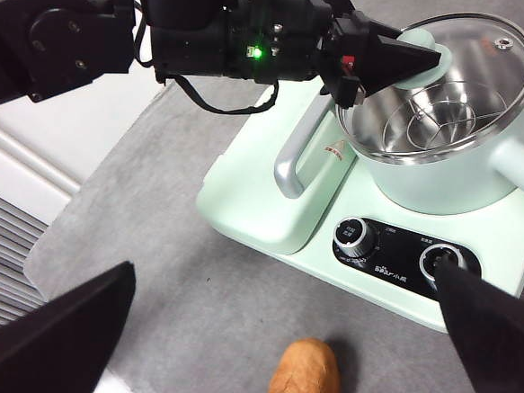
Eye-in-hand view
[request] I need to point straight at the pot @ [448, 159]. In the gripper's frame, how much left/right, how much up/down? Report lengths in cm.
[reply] right: 11.9cm; down: 2.4cm
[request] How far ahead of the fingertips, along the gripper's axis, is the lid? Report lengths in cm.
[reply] 24.6cm
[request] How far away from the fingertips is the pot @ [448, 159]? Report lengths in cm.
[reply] 21.5cm
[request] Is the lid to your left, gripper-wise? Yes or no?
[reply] no
